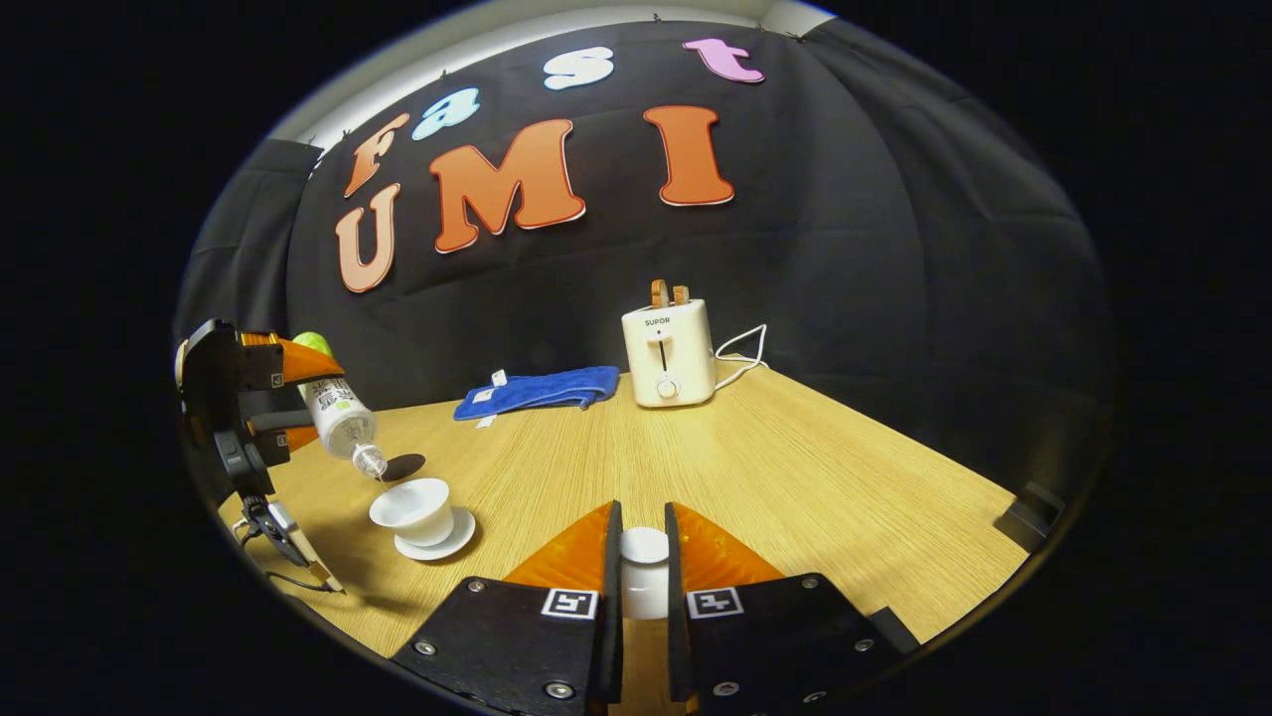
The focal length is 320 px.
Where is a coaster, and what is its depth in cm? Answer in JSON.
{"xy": [403, 464], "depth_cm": 40.7}
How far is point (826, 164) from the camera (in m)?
0.557
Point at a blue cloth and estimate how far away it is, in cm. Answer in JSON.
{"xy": [542, 390], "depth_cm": 67.2}
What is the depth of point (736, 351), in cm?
77.8
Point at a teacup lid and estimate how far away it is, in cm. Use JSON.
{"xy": [644, 572], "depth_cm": 9.9}
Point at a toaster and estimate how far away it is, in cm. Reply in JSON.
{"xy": [668, 343], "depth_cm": 48.7}
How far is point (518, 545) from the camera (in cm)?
22.6
